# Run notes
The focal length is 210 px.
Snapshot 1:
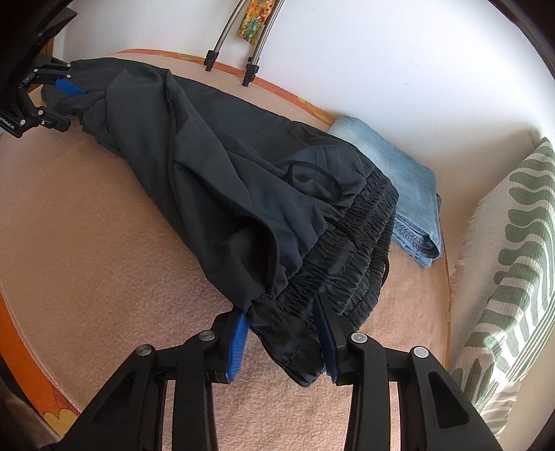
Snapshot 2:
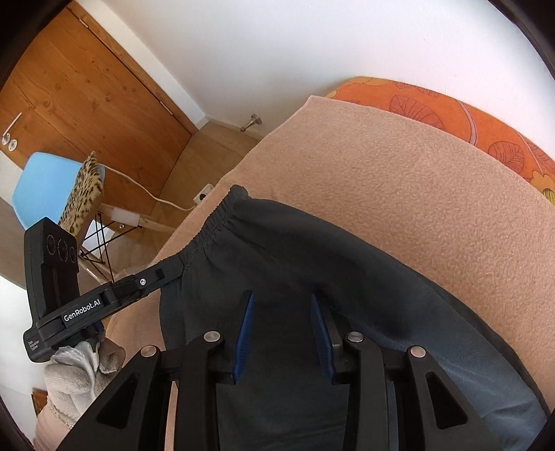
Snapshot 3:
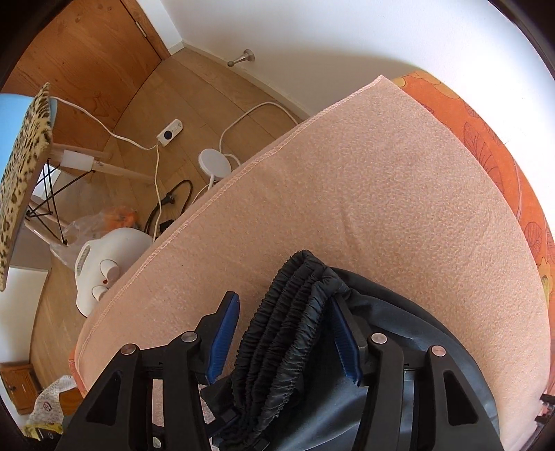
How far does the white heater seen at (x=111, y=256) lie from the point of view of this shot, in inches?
Approx. 12.4 in.
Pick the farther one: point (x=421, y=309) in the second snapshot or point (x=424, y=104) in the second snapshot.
Point (x=424, y=104) in the second snapshot.
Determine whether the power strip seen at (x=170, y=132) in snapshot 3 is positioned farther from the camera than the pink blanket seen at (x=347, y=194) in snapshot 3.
Yep.
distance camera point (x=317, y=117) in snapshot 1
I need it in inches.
Approx. 15.2 in.
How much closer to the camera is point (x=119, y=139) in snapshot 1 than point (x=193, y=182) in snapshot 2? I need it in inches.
27.9 in.
